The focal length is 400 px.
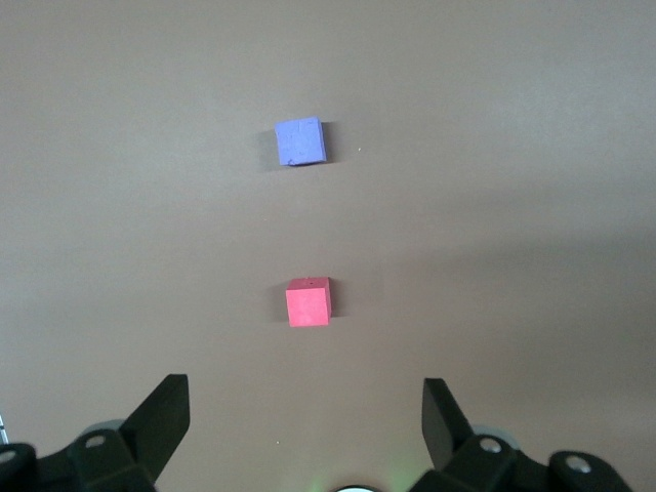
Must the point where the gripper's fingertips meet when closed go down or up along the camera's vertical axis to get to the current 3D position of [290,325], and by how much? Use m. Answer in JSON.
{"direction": "down", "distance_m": 0.063}

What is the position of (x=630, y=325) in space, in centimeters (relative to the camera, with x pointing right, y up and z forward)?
(47.9, -12.0, 62.9)

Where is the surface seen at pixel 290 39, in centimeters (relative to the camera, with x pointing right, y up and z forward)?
(-6.0, 30.9, 57.9)

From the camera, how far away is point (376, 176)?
0.610 meters

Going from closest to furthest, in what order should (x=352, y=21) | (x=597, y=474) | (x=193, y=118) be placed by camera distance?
(x=597, y=474)
(x=352, y=21)
(x=193, y=118)

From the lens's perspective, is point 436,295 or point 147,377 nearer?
point 436,295

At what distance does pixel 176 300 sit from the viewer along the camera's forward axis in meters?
0.673

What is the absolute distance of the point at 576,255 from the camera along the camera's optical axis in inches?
24.14

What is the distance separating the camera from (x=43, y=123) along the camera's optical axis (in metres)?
0.628

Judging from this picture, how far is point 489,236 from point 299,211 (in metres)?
0.299

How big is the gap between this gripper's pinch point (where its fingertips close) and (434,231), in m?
0.496

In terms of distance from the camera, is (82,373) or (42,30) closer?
(42,30)

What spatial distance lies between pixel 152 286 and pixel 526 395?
0.658 metres

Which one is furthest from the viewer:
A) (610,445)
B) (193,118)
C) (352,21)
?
(610,445)

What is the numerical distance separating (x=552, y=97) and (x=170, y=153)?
1.908ft

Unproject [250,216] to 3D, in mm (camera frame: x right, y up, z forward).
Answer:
(-129, 54, 636)

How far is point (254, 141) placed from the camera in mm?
612

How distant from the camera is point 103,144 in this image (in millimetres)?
628

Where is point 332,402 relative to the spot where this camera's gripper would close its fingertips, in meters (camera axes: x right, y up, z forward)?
(0.013, -0.203, 0.527)

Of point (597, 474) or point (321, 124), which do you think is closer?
point (597, 474)

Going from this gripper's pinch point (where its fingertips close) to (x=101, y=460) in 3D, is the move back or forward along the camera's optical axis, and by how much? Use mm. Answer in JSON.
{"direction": "back", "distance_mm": 68}

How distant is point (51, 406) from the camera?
2.402ft

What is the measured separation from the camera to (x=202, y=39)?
587 mm

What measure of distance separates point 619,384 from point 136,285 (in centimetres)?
82.3

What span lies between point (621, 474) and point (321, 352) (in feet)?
1.831

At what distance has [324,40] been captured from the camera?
0.576 metres

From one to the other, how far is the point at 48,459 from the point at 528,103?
653mm
